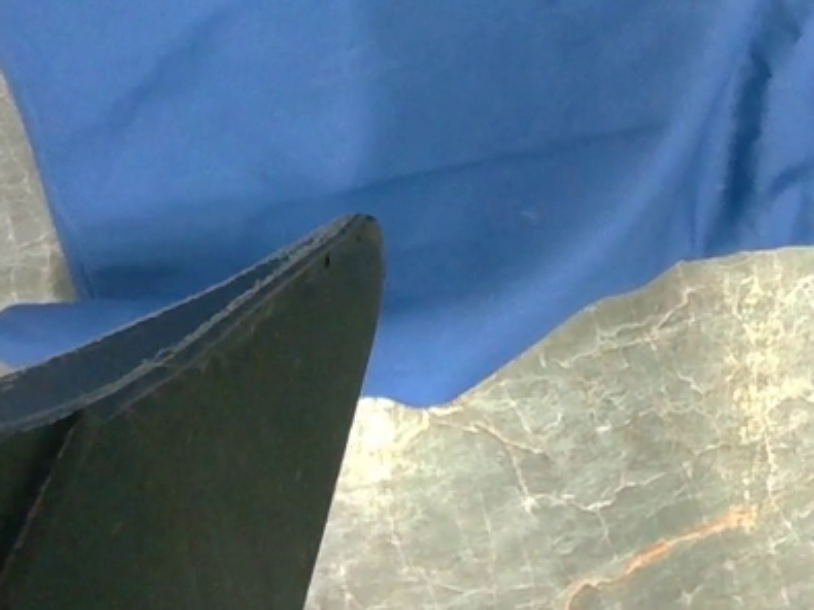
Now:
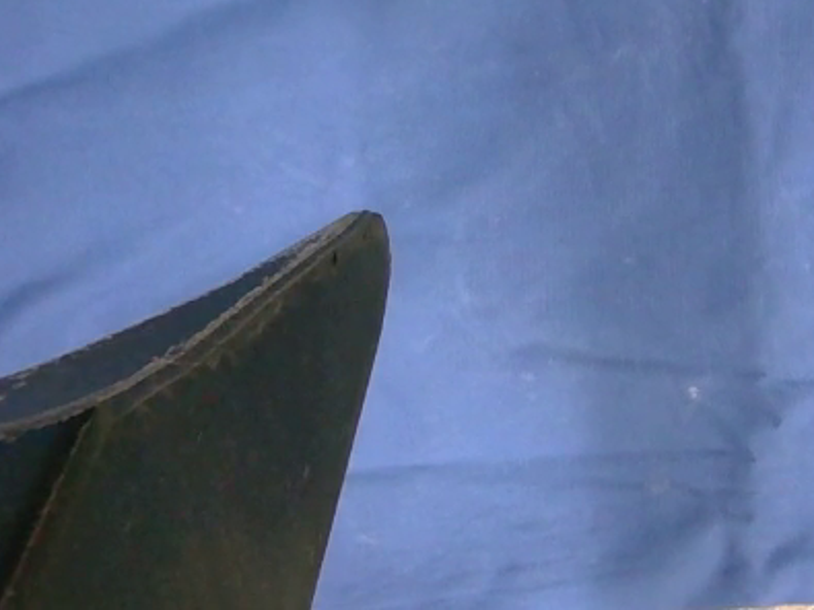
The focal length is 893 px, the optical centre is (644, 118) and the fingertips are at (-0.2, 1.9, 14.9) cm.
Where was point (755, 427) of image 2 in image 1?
[775, 40]
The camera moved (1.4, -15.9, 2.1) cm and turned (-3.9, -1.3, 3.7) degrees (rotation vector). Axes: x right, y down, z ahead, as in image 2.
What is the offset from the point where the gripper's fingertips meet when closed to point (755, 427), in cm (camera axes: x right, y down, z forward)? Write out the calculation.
Match in image 1: (775, 40)
Lens distortion: small
With the camera's turn undone = (775, 40) rotated by (3.9, 1.3, -3.7) degrees = (790, -31)
Shift in y = -31 - 427 = -458 px
Pixels from centre = -31 - 118 = -149 px
Depth = (focal length × move down - pixels from centre × move ahead) / shift = (893 × (-15.9) - (-149) × 2.1) / (-458) = (-14198.7 - (-312.9)) / (-458) = -13885.8 / (-458) = 30.3 cm
Right of the camera = (x - centre x) × depth / focal length = (755 - 644) × 30.3 / 893 = 3.8 cm
Down from the camera = (y - centre y) × depth / focal length = (427 - 118) × 30.3 / 893 = 10.5 cm
From the fingertips = (right, down, depth) - fingertips = (3.8, 10.5, 30.3) - (-0.2, 1.9, 14.9) = (4.0, 8.6, 15.4) cm
Between the fingers? no
